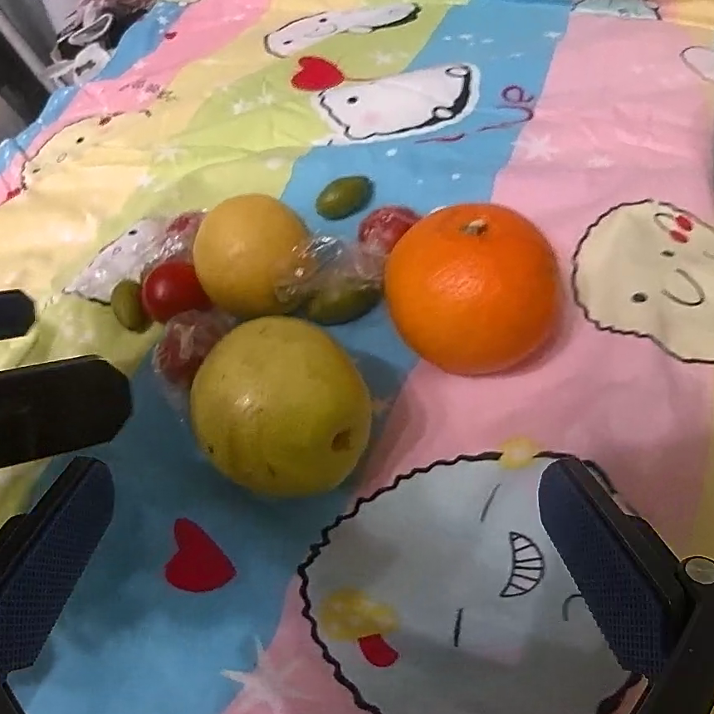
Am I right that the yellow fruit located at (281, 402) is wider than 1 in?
yes
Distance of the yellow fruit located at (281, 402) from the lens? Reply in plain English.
5.5 in.
